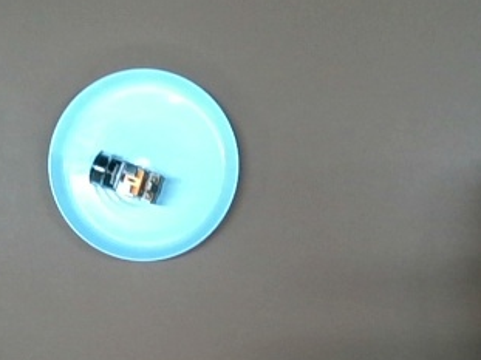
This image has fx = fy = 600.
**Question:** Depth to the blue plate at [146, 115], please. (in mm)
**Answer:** 593 mm.

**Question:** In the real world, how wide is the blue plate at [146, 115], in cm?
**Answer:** 18.7 cm.

